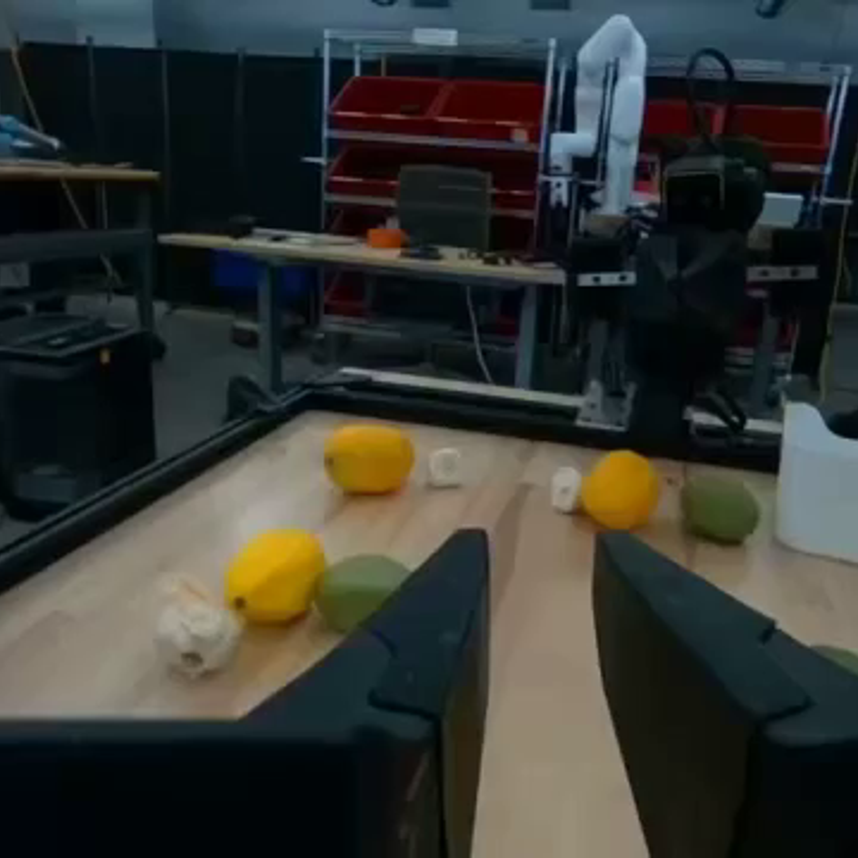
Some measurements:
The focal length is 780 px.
If you removed whichever of the green oval fruit located at 723,511 or the yellow fruit located at 277,568 is further left in the image, which would remain? Format: JSON
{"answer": "the green oval fruit"}

If the photo were cut vertically halfway between the yellow fruit located at 277,568 and the green oval fruit located at 723,511, would the yellow fruit located at 277,568 be on the left or right piece? Format: JSON
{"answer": "left"}

